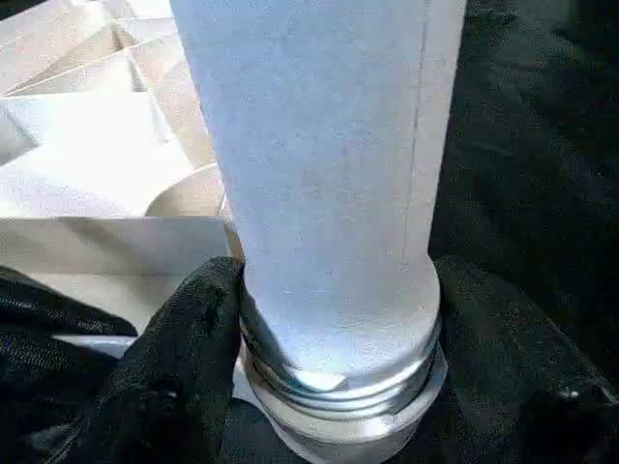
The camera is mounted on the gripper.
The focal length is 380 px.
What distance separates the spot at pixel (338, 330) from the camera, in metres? That's 0.078 metres.
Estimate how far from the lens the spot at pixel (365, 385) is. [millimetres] The camera is 81 millimetres from the spot at pixel (365, 385).
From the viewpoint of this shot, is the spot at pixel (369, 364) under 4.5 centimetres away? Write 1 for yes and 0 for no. 0
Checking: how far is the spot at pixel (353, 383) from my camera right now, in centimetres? Close to 8.1 centimetres.
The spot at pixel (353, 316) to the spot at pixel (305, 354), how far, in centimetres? 1.4 centimetres
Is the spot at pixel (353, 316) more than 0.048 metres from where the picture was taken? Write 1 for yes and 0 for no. 1
